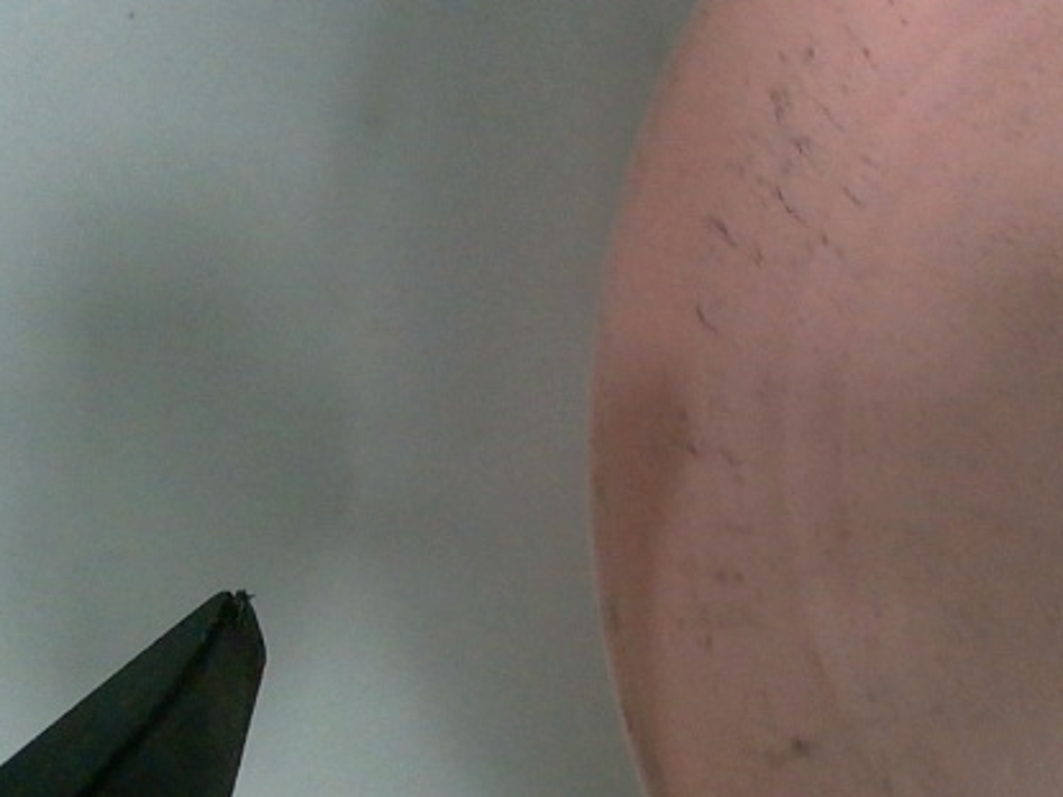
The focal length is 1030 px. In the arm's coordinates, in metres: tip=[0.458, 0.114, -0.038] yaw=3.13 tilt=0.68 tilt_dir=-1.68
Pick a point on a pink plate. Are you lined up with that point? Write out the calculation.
Pink plate: at (992, 306)
Where the gripper would land if lowered vertically: (612, 589)
Offset right in the picture ≈ 0.052 m
Offset up in the picture ≈ 0.039 m
Picture right, in the arm's axes = (cos(yaw), sin(yaw)) = (cos(3.13), sin(3.13)) = (-1.000, 0.012)
Picture up, in the arm's axes = (-sin(yaw), cos(yaw)) = (-0.012, -1.000)
Move = offset right * picture right + offset up * picture up = 0.052 * (-1.000, 0.012) + 0.039 * (-0.012, -1.000) = (-0.052, -0.038) m
Goal = tip + move = (0.458, 0.114) + (-0.052, -0.038) = (0.406, 0.076) m
Distance to move = sqrt((-0.052)^2 + (-0.038)^2) = 0.064 m
Lined up (within 0.02 m)? 0.064 >= 0.02, so no
